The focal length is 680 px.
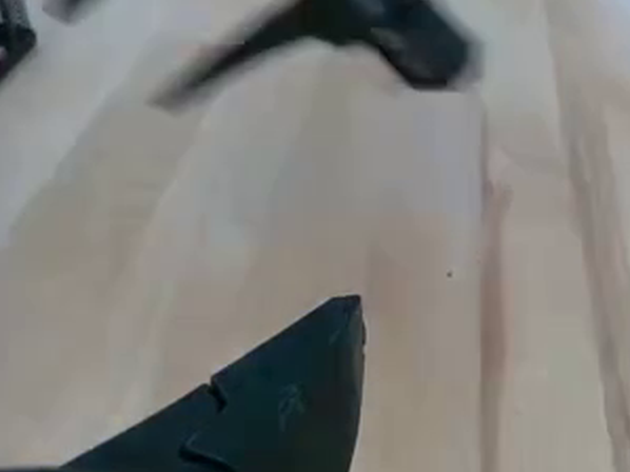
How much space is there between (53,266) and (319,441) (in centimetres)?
21.7

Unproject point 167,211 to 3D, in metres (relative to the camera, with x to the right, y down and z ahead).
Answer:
(-0.059, -0.011, 0.300)

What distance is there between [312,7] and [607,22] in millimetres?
306

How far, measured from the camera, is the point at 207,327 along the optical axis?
259 millimetres

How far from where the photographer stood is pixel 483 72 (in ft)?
1.292

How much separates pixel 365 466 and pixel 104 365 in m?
0.094

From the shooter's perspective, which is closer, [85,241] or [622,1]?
[85,241]

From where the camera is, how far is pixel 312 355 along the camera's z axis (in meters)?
0.084

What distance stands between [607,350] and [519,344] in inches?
1.42

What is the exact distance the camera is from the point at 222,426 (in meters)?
0.069

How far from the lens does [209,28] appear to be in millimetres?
408

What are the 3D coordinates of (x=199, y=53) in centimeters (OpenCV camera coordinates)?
(-6.2, -10.1, 38.9)

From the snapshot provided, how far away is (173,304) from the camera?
0.872 feet

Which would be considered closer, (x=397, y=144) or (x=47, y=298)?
(x=47, y=298)

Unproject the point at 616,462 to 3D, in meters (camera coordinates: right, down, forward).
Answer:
(0.102, 0.078, 0.222)

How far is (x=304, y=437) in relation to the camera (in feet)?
0.259

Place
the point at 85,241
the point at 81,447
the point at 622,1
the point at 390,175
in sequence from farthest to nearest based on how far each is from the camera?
the point at 622,1, the point at 390,175, the point at 85,241, the point at 81,447

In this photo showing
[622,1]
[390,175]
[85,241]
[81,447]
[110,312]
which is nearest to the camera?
[81,447]

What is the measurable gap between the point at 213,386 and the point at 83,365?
0.182 meters

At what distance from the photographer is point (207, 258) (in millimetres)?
282

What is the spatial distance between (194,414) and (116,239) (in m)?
0.227

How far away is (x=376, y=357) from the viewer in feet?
0.823
